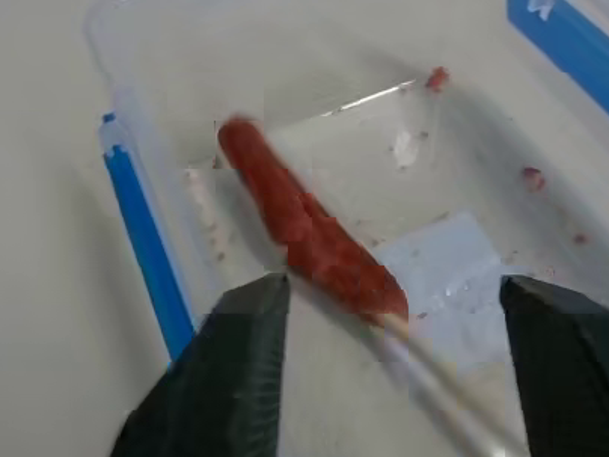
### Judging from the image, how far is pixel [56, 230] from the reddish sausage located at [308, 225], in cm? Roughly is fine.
9 centimetres

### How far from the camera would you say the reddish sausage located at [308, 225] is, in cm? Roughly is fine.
20 centimetres

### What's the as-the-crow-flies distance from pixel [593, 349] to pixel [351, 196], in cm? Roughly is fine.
15 centimetres

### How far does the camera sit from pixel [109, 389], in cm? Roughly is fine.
18 centimetres

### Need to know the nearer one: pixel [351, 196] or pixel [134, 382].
pixel [134, 382]

